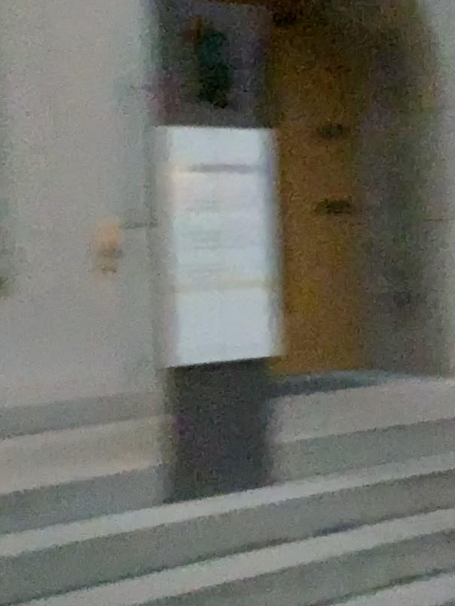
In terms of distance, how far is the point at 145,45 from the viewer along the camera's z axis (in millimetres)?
4908

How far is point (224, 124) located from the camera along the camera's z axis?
4.96 meters

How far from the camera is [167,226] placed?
4.82 meters

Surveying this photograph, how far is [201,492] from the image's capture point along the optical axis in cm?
494

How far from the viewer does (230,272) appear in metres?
5.01

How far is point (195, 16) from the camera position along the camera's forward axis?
194 inches

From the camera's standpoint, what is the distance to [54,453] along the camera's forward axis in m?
4.75
